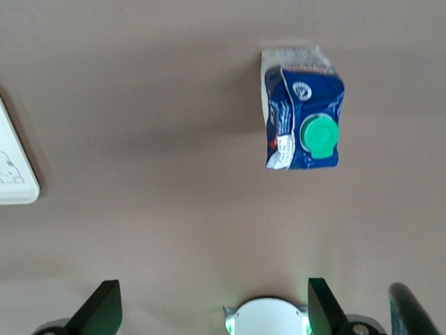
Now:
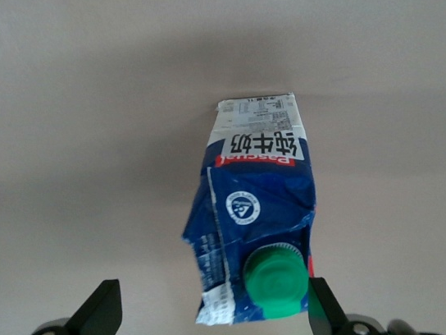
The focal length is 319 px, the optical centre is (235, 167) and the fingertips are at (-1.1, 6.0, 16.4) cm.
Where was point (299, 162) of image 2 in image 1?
[331, 74]
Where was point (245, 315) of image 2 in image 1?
[300, 158]
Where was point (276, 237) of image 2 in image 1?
[321, 109]
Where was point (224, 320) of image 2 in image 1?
[286, 161]
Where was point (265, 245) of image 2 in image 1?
[314, 113]
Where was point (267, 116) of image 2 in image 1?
[302, 57]
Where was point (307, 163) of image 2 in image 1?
[336, 75]
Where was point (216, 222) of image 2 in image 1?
[288, 94]
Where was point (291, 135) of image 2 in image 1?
[323, 64]
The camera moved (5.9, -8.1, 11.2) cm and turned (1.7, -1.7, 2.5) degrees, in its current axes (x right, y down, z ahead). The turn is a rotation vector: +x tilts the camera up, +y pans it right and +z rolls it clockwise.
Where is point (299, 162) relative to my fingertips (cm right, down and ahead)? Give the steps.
Match in image 1: (331, 74)
Lens distortion: small
Corrected for the turn = (331, 74) rotated by (-1.7, 1.7, -2.5) degrees = (337, 79)
Parallax in y = 79 − 162 = -83 px
Pixels from centre = 79 − 167 = -88 px
Depth = (focal length × move down − pixels from centre × move ahead) / parallax = (319 × (-8.1) − (-88) × 11.2) / (-83) = (-2583.9 − (-985.6)) / (-83) = -1598.3 / (-83) = 19.3 cm
Right of the camera = (x − centre x) × depth / focal length = (299 − 235) × 19.3 / 319 = 3.9 cm
Down from the camera = (y − centre y) × depth / focal length = (162 − 167) × 19.3 / 319 = -0.3 cm
From the fingertips = (right, down, depth) − fingertips = (3.9, -0.3, 19.3) − (-1.1, 6.0, 16.4) = (5.0, -6.3, 2.9) cm
Between the fingers? no
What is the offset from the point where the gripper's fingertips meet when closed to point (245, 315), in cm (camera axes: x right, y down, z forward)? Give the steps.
Match in image 1: (300, 158)
Lens distortion: small
Corrected for the turn = (300, 158) rotated by (-1.7, 1.7, -2.5) degrees = (310, 164)
Parallax in y = 164 − 315 = -151 px
Pixels from centre = 164 − 167 = -3 px
Depth = (focal length × move down − pixels from centre × move ahead) / parallax = (319 × (-8.1) − (-3) × 11.2) / (-151) = (-2583.9 − (-33.6)) / (-151) = -2550.3 / (-151) = 16.9 cm
Right of the camera = (x − centre x) × depth / focal length = (245 − 235) × 16.9 / 319 = 0.5 cm
Down from the camera = (y − centre y) × depth / focal length = (315 − 167) × 16.9 / 319 = 7.8 cm
From the fingertips = (right, down, depth) − fingertips = (0.5, 7.8, 16.9) − (-1.1, 6.0, 16.4) = (1.6, 1.8, 0.5) cm
Between the fingers? no
